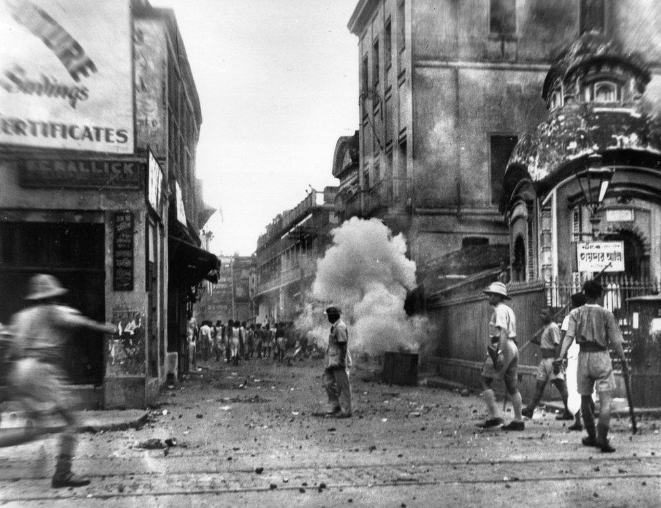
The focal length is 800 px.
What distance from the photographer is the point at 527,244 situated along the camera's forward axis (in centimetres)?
2070

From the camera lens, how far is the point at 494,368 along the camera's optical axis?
33.2 feet

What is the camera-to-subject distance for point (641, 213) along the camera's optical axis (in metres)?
19.0

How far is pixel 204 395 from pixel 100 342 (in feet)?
12.1

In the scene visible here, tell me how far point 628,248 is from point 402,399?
778 centimetres

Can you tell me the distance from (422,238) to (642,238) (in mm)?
10132

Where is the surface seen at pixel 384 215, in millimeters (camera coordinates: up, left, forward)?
(1416, -1992, 29672)

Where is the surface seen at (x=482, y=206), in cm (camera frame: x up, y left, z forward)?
(168, -534, 2817)

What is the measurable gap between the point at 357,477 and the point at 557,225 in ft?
45.8

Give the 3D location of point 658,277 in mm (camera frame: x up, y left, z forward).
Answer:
(-539, -7563, 18484)

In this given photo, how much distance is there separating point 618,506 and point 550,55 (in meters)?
16.9

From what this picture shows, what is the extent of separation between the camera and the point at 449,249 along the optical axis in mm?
28312

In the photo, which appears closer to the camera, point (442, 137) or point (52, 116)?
point (52, 116)

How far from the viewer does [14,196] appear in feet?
38.3

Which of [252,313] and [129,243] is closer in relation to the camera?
[129,243]

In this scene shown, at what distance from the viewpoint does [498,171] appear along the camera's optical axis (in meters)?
27.7

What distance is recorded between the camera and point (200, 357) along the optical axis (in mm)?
33656

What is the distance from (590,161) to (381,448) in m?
7.14

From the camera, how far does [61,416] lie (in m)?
6.67

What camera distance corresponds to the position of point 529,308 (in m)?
14.4

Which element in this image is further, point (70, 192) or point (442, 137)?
point (442, 137)

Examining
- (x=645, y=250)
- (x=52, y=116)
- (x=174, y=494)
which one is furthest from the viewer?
(x=645, y=250)

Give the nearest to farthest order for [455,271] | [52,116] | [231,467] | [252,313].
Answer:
[231,467] < [52,116] < [455,271] < [252,313]
